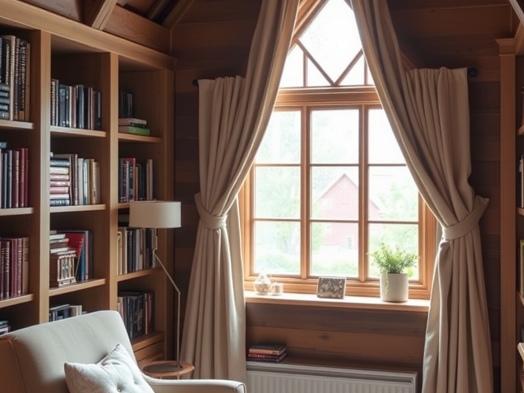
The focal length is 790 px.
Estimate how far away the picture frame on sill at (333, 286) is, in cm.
471.1
